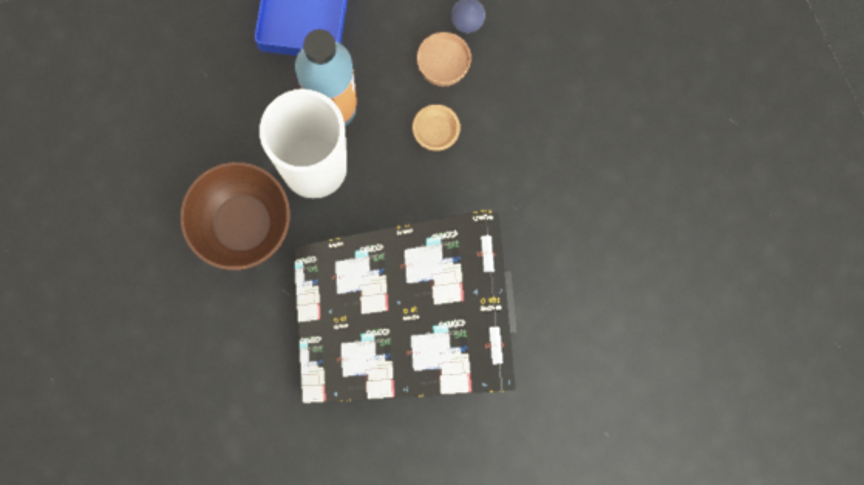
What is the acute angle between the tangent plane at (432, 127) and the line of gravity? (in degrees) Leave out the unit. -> 89
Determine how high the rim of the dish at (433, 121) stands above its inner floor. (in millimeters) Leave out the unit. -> 12
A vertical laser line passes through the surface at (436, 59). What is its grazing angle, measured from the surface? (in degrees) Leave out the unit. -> 90
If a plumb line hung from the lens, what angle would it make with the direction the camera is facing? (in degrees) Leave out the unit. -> 10
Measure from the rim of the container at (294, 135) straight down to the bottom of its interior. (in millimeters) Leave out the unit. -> 136
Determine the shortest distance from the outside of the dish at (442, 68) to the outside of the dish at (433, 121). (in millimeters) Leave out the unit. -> 25
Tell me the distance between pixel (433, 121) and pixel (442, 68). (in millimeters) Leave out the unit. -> 62
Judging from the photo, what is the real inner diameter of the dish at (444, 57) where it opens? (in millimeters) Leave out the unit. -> 57
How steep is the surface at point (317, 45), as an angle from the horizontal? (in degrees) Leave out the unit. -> 0
